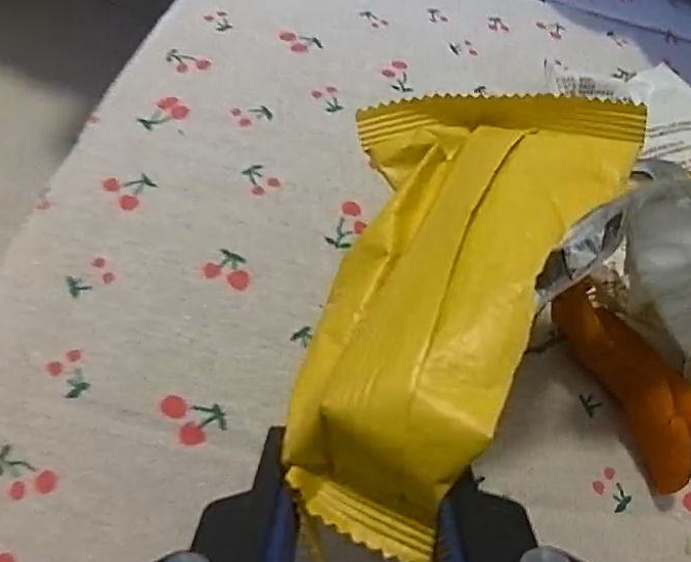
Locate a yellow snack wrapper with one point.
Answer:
[450,303]

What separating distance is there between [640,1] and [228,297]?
11.17 inches

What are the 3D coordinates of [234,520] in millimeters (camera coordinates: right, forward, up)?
(-17, 90, -36)

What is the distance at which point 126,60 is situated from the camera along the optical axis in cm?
67.6

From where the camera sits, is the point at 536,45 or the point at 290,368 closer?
the point at 290,368

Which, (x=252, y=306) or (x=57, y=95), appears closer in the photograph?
(x=252, y=306)

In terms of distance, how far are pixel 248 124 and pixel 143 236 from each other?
2.27 inches

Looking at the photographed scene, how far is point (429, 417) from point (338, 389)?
0.016 metres

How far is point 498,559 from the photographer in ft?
0.265

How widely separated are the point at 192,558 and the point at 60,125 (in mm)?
634

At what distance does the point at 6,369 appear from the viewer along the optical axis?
15.1 cm

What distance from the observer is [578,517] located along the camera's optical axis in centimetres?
15.5

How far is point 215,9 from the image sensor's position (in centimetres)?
24.5

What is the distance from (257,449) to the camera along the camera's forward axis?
0.152 metres

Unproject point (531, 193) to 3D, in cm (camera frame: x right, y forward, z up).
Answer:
(3.7, 12.0, 1.7)

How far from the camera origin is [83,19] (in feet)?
2.319

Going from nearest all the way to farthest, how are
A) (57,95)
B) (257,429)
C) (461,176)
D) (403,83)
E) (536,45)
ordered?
(461,176) → (257,429) → (403,83) → (536,45) → (57,95)

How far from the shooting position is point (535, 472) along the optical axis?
0.527 feet
